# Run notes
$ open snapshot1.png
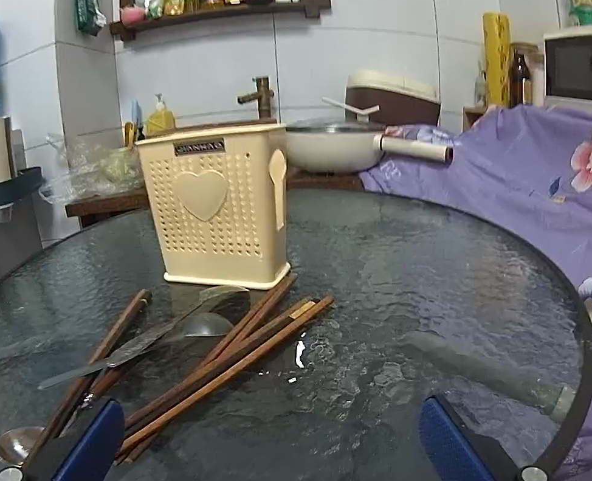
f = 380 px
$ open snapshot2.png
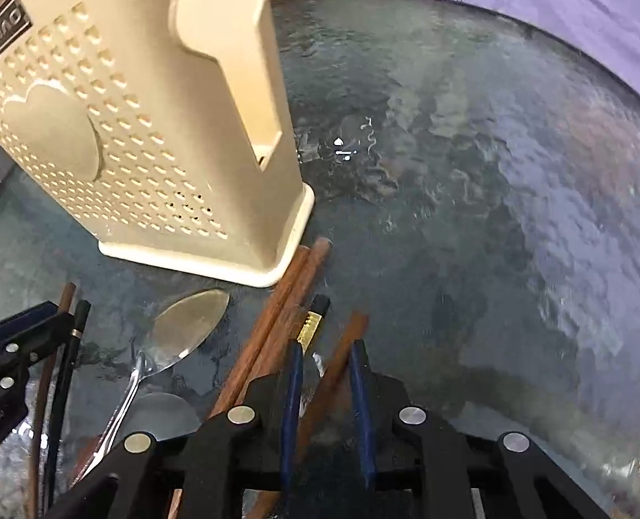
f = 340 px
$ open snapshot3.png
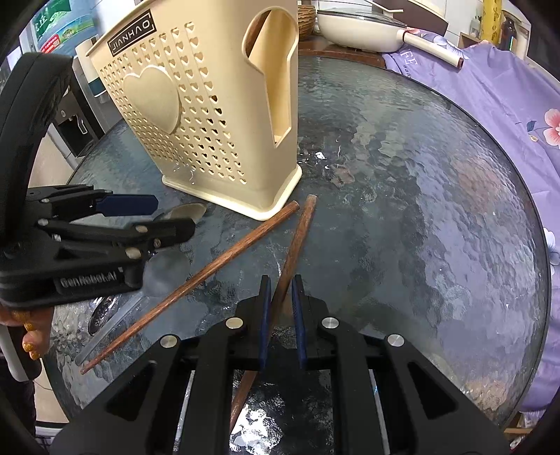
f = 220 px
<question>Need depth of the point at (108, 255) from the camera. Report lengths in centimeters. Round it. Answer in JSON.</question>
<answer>{"answer_cm": 7}</answer>
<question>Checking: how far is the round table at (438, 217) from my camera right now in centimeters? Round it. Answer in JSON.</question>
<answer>{"answer_cm": 15}</answer>
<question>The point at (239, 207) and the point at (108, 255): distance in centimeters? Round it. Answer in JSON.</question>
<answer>{"answer_cm": 11}</answer>
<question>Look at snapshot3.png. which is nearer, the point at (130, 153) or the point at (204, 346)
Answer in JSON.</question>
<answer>{"answer": "point at (204, 346)"}</answer>
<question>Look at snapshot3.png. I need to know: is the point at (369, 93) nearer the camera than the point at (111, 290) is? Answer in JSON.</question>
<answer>{"answer": false}</answer>
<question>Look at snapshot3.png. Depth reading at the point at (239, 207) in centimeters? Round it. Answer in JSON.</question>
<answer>{"answer_cm": 16}</answer>
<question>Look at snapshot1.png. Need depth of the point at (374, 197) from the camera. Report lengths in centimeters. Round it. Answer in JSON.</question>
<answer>{"answer_cm": 73}</answer>
